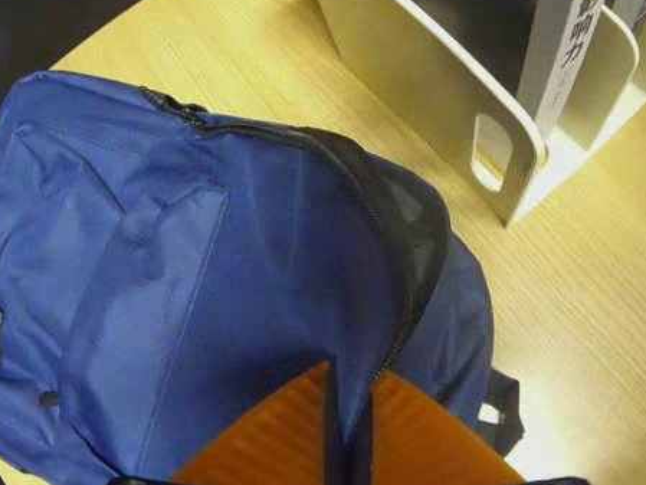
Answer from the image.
Is the spot at pixel 435,130 less than 0.6 meters from the camera? True or false?
Answer:
true
Which sits further from the lens, the spot at pixel 354,22 or the spot at pixel 3,68?
Answer:
the spot at pixel 3,68
The spot at pixel 574,38 vs the spot at pixel 36,256, which is nearer the lens?
Answer:
the spot at pixel 574,38
What distance separates the blue schoolbag at 134,274 from the camera? Roughly is fine.
Answer:
0.27 meters
How much further from the camera does the spot at pixel 518,246 appear to be than the white bookshelf at 422,74? Roughly is fine.
Answer:
0.07 meters
What's the distance from my viewpoint to the spot at pixel 576,112? Roughly is fine.
Answer:
0.28 meters
